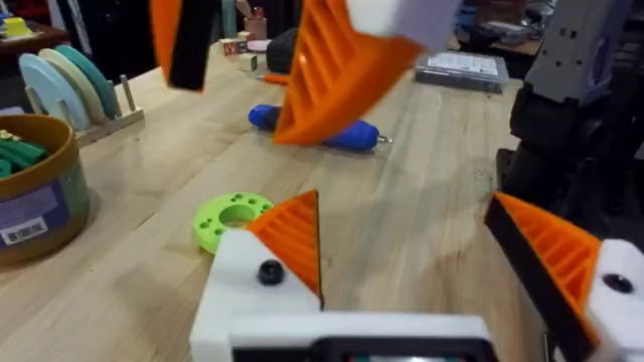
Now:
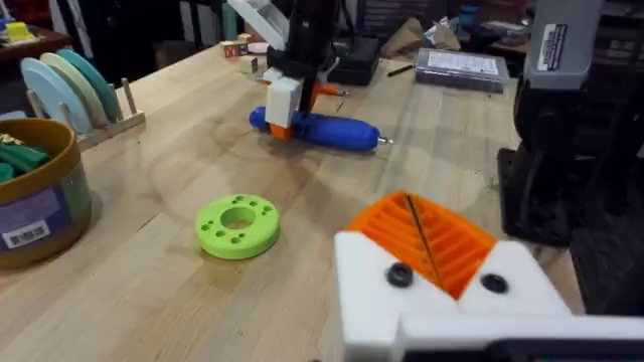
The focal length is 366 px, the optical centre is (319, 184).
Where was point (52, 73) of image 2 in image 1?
[51, 69]
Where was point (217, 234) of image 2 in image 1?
[216, 232]
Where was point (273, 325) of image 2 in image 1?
hidden
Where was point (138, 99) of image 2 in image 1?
[137, 95]
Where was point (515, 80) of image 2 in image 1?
[516, 82]
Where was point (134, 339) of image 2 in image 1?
[132, 337]
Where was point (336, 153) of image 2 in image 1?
[335, 152]
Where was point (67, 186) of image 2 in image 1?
[66, 183]
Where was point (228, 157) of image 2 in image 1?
[227, 155]
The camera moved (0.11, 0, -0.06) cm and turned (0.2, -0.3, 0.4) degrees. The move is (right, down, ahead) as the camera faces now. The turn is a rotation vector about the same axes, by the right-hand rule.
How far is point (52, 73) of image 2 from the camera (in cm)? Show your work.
Same point in image 1: (51, 69)
Lens distortion: small
Corrected for the turn = (51, 69) rotated by (-0.2, 0.3, -0.4) degrees = (53, 73)
Shift in x = 53 - 52 = 1 px, too small to triangulate
Depth ≈ 47.8 cm
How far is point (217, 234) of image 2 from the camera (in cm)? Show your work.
Same point in image 1: (216, 232)
Lens distortion: small
Corrected for the turn = (216, 232) rotated by (-0.2, 0.3, -0.4) degrees = (218, 234)
Shift in x = 218 - 217 = 1 px, too small to triangulate
Depth ≈ 37.5 cm
